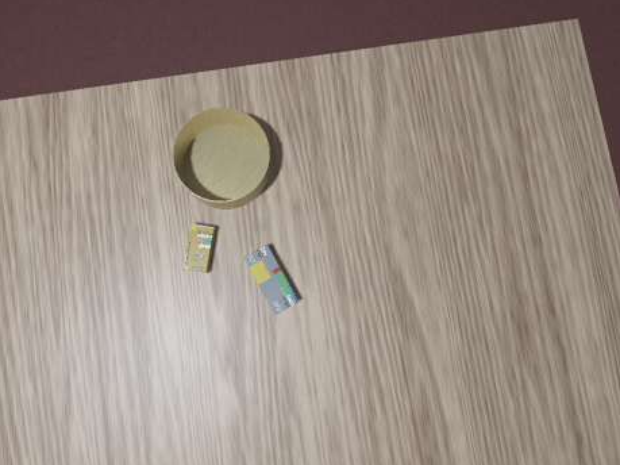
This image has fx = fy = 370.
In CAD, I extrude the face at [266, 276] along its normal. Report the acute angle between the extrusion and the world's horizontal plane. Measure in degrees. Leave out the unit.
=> 90
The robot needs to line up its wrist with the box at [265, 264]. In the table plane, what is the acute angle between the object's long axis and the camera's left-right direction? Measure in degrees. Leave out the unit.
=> 61
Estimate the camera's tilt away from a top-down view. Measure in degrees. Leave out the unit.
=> 9
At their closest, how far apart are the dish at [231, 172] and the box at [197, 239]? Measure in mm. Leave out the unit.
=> 23
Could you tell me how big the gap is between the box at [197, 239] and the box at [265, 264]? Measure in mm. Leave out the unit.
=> 40
